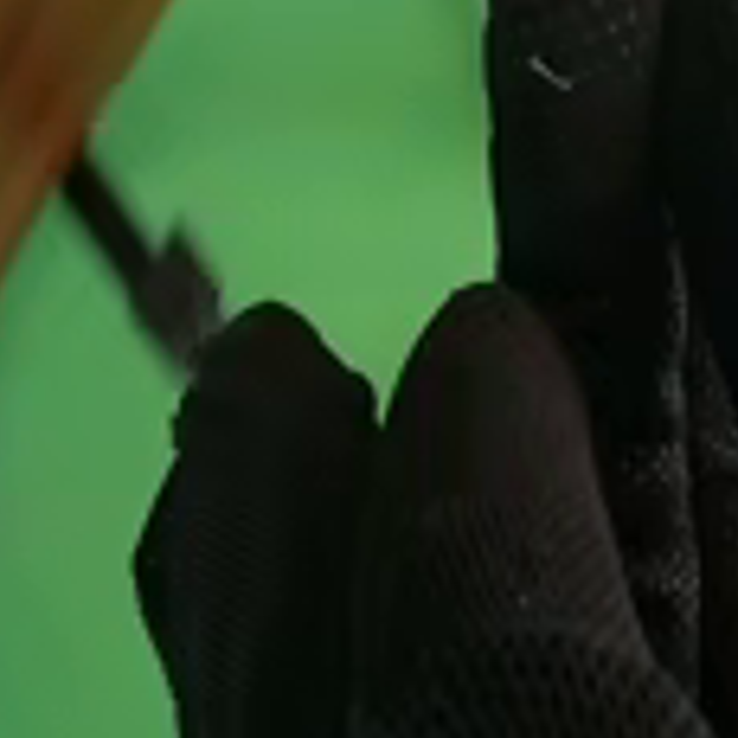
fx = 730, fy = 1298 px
Distance of the spot at pixel <16, 247> from the lens, in centimetres? About 39.1cm.
How much more depth does the spot at pixel <22, 189> have than the spot at pixel <715, 22>, in centimetres? About 30.7cm.
Checking: how far is the spot at pixel <561, 208> from the spot at pixel <22, 189>, in centimetres? About 34.9cm.
How much distance separates the camera from the spot at pixel <291, 516>, in centimetres? About 7.6cm.
The spot at pixel <311, 523> is how far from the camera, in centimetres? About 7.6cm.
